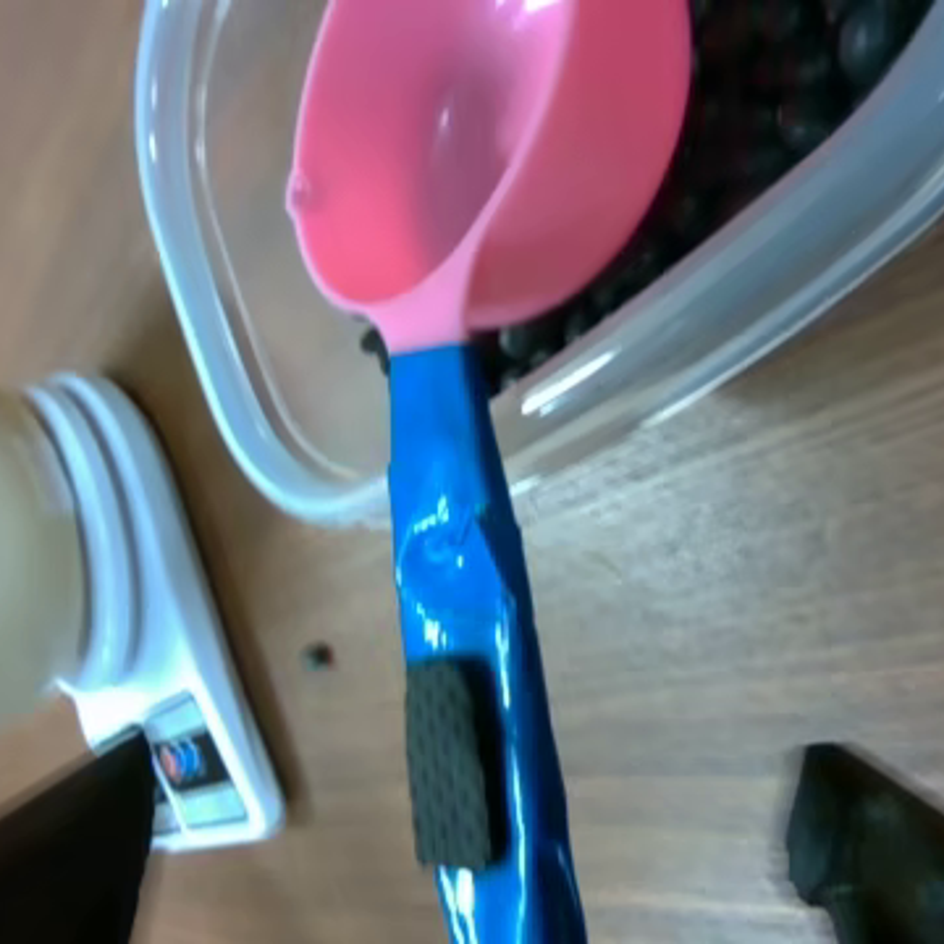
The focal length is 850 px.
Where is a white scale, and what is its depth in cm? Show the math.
Position in the image: (156, 683)
Endpoints: (47, 382), (207, 845)
Size in pixels = √((207 − 47)² + (845 − 382)²) = 490 px
True size ≈ 20.6 cm
Distance from the camera = focal length × true size / size in pixels = 850 × 20.6 / 490 = 35.7 cm
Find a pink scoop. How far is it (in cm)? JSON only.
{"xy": [491, 106], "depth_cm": 14.7}
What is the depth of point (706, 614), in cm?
18.4
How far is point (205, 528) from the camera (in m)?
0.346
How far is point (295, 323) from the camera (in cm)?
17.5
